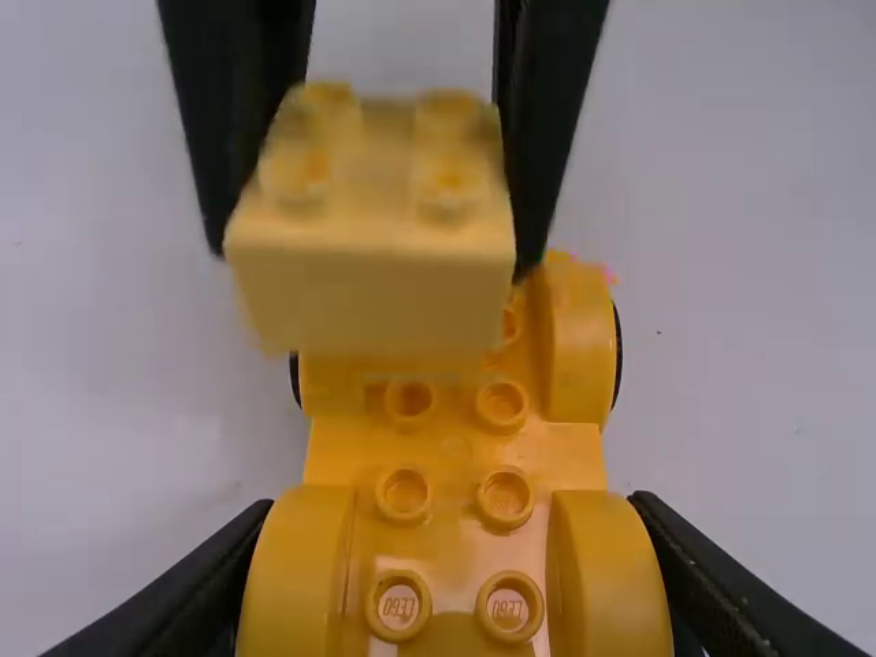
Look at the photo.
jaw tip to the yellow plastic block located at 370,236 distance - 6 cm
